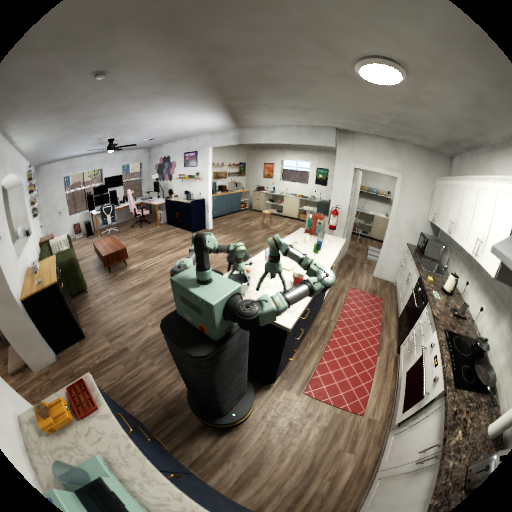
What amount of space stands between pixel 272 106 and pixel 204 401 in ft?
10.80

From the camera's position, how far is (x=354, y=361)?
1.75m

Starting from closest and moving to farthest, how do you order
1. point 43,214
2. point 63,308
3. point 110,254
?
point 63,308, point 110,254, point 43,214

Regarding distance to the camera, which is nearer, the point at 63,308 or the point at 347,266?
the point at 63,308

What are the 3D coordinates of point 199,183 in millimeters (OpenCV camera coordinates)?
(-1608, -2063, 5079)

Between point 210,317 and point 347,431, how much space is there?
64.83 inches

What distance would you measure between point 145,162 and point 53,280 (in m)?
6.71

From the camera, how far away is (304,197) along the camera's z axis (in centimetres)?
646.7

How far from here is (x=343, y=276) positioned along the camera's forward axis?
3441 millimetres

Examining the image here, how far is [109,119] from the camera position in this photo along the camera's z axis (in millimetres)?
1807

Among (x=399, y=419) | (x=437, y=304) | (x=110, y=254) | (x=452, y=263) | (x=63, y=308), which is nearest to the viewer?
(x=399, y=419)

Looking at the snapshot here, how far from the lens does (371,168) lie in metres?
2.83

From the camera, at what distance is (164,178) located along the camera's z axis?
594.6cm

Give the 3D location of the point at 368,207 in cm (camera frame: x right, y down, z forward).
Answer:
(389.5, -167.9, 576.9)

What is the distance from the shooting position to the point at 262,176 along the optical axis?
7.67 m

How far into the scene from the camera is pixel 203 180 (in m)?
4.95

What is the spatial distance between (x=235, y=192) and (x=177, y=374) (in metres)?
6.41

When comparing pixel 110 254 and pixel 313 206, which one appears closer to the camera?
pixel 110 254

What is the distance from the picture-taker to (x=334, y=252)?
217.2cm

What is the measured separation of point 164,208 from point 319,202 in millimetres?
5456

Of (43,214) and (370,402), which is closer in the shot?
(370,402)

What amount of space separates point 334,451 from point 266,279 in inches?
64.96

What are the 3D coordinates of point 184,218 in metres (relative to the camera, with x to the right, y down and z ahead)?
(-2.021, -1.060, 5.140)
